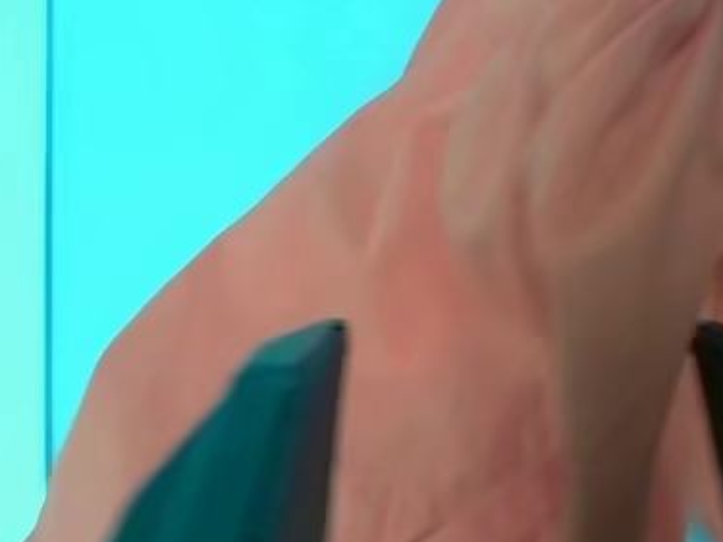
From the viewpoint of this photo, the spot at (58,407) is 27.6 cm away.
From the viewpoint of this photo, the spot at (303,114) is 26.6 cm away.
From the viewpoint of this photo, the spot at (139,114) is 29.9 cm away.
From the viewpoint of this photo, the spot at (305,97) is 26.8 cm away.
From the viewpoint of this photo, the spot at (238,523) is 6.8 cm away.
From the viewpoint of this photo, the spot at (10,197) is 31.6 cm away.
